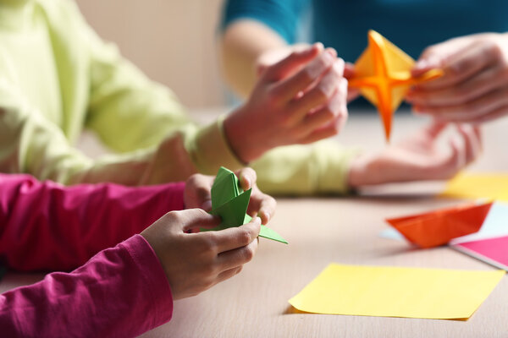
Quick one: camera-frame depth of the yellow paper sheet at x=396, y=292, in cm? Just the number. 79
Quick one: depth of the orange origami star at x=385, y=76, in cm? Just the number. 95
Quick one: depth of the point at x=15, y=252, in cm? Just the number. 85
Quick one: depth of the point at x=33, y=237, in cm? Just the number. 85
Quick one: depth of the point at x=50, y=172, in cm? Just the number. 99
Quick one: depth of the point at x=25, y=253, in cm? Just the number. 85
